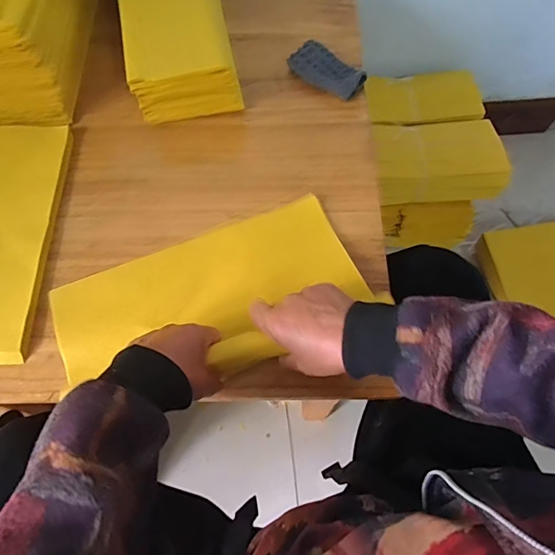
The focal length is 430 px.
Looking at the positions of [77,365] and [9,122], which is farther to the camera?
[9,122]

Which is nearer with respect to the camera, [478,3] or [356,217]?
[356,217]

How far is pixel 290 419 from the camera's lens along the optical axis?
847mm

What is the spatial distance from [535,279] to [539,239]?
0.11m

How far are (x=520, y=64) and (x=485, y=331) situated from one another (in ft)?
3.28

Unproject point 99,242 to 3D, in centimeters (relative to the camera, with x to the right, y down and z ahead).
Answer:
(-20.6, -4.1, 50.4)

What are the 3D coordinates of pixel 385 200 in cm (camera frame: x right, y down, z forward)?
(21.2, -15.2, 85.8)

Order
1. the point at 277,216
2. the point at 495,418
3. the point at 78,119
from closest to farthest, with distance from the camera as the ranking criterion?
1. the point at 495,418
2. the point at 277,216
3. the point at 78,119

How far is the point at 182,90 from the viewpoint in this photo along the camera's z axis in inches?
20.67

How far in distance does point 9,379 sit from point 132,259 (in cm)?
17.0

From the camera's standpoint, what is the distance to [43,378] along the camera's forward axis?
44.0 centimetres

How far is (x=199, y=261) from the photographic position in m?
0.49

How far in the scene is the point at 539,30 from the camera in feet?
3.13

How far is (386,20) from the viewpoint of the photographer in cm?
117.2

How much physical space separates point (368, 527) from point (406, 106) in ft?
2.71

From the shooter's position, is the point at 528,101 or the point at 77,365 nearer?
the point at 77,365

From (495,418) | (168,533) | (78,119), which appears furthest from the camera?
(78,119)

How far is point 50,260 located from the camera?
1.609 feet

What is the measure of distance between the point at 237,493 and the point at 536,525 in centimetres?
66.9

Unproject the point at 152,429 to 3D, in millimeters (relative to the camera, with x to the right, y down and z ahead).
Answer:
(-89, 109, 311)

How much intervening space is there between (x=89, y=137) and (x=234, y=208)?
22.4 cm

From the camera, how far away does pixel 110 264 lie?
49.2 cm

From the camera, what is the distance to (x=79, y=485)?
261 mm
